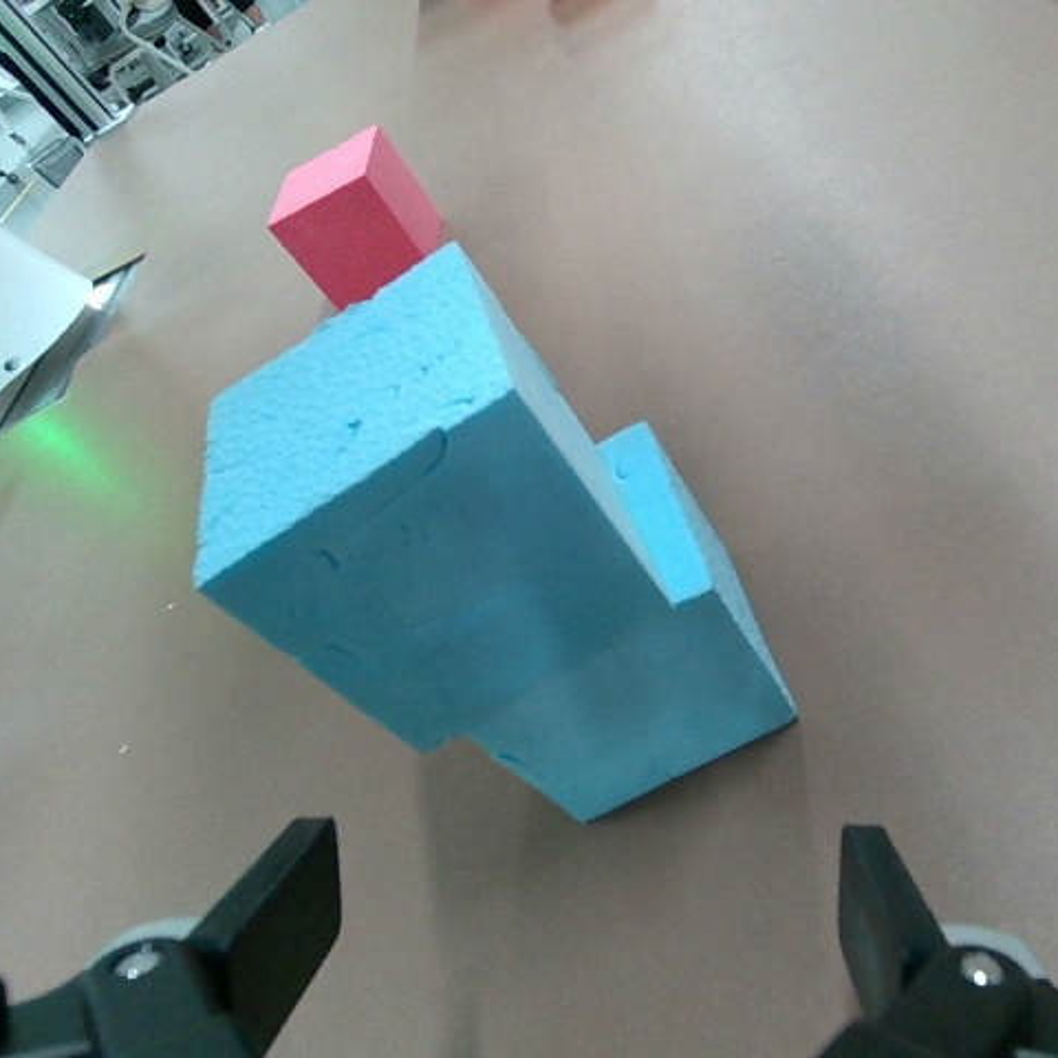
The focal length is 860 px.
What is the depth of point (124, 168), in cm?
91.2
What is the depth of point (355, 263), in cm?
43.7
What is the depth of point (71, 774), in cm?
31.4
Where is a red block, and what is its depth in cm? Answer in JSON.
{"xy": [355, 219], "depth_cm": 42.0}
